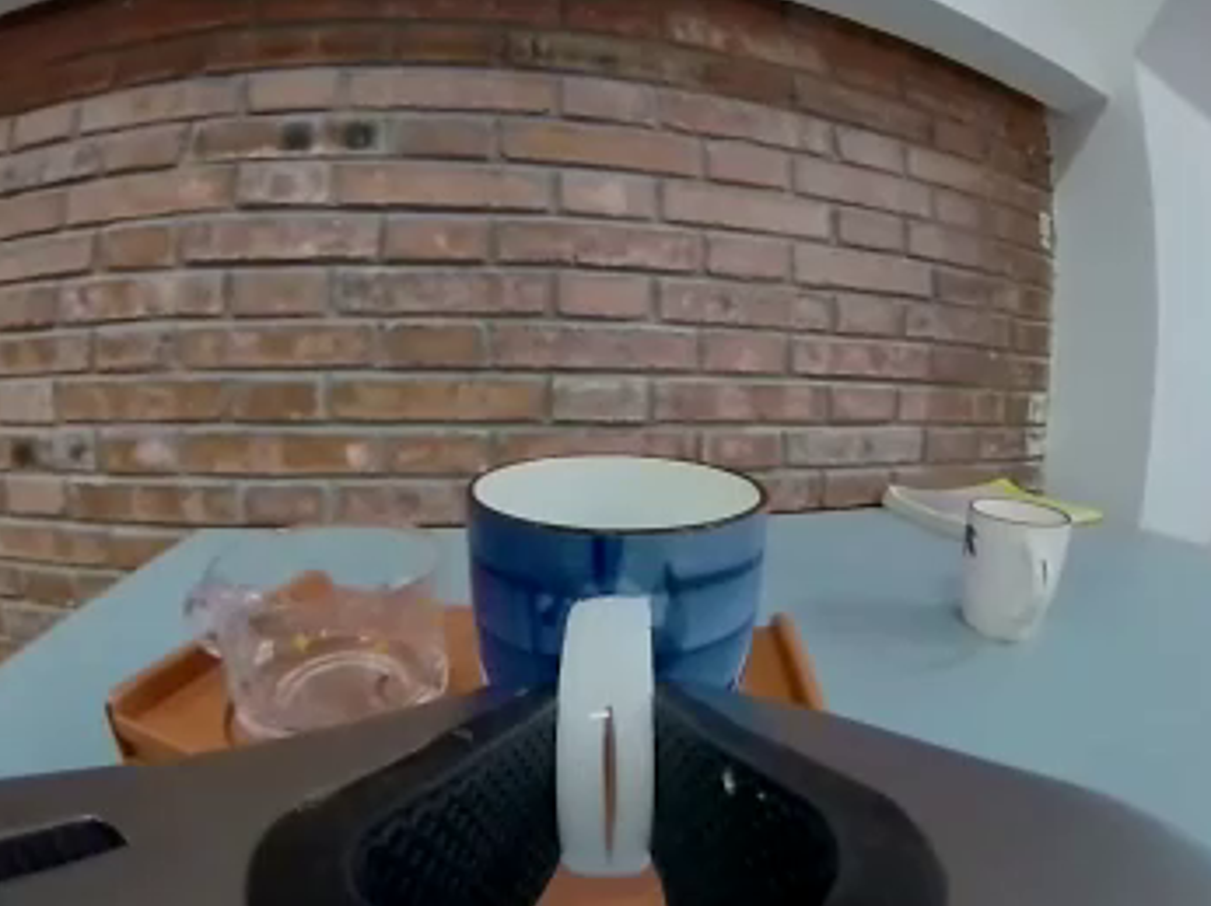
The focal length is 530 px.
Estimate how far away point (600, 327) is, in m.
0.59
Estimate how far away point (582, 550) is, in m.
0.11
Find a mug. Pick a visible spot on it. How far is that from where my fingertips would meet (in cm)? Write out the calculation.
Where the fingertips would meet: pixel (573, 679), depth ≈ 10.7 cm
Mug: pixel (617, 554), depth ≈ 11.0 cm
Forward = object depth - fingertip depth = 11.0 - 10.7 = 0.3 cm
Right of the fingertips ≈ 0.9 cm
Down from the fingertips ≈ -2.7 cm
Total distance = sqrt(forward^2 + right^2 + down^2) = sqrt(0.3^2 + 0.9^2 + (-2.7)^2) = 2.9 cm
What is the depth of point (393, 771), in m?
0.07
